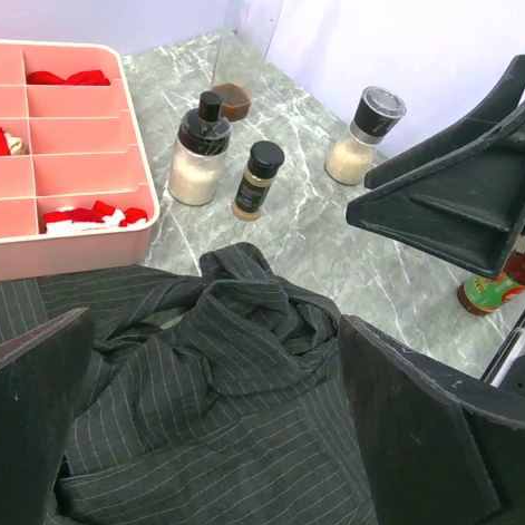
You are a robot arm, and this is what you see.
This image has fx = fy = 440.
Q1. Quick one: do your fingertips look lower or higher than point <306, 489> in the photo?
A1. Higher.

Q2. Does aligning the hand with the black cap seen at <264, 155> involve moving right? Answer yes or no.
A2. Yes.

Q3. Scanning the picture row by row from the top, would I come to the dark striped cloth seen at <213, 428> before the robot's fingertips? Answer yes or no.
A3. No.

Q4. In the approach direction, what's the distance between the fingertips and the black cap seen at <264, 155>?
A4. 33.7 cm.

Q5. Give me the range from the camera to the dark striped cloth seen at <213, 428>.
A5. 40.1 cm.

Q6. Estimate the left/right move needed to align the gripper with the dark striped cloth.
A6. 1.2 cm left.

